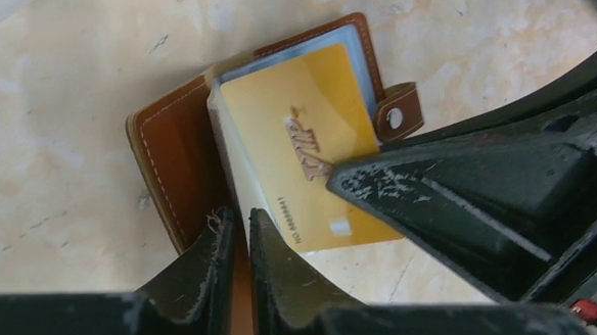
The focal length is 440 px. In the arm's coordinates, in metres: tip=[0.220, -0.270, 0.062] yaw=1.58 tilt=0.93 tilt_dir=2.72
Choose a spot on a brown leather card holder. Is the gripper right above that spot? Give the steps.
Brown leather card holder: pixel (169, 131)
Going straight down, the gripper lands at: (183, 201)
Gap right in the image ≈ -0.021 m
Gap up in the image ≈ 0.029 m
Image right, in the arm's axes = (cos(yaw), sin(yaw)) = (cos(1.58), sin(1.58)) = (-0.009, 1.000)
Image up, in the arm's axes = (-sin(yaw), cos(yaw)) = (-1.000, -0.009)
Move = gap right × image right + gap up × image up = -0.021 × (-0.009, 1.000) + 0.029 × (-1.000, -0.009) = (-0.029, -0.021) m
New position = tip + move = (0.220, -0.270) + (-0.029, -0.021) = (0.191, -0.291) m
Length of the move = √((-0.029)² + (-0.021)²) = 0.036 m
Lined up (within 0.02 m)? 0.036 ≥ 0.02, so no
